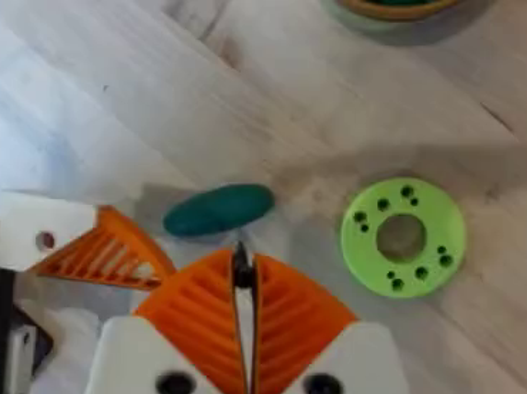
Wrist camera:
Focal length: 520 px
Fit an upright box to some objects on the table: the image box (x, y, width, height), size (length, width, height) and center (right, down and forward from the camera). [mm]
green plastic disc: [340, 178, 126, 121], [87, 85, 21], [102, 31, 395] mm
teal oval object: [164, 183, 111, 55], [83, 33, 28], [-34, 10, 410] mm

